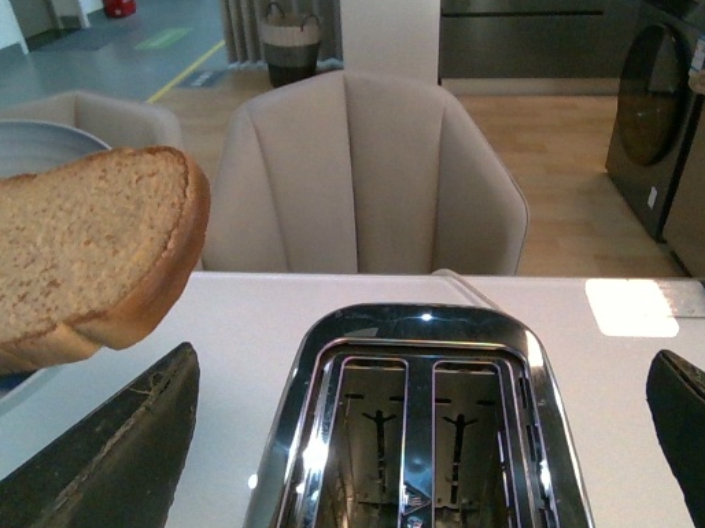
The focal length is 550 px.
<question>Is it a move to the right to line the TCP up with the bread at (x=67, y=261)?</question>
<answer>nope</answer>
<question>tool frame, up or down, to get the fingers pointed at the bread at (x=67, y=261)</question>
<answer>down</answer>
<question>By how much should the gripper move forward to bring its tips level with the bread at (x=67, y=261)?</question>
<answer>10.6 cm</answer>
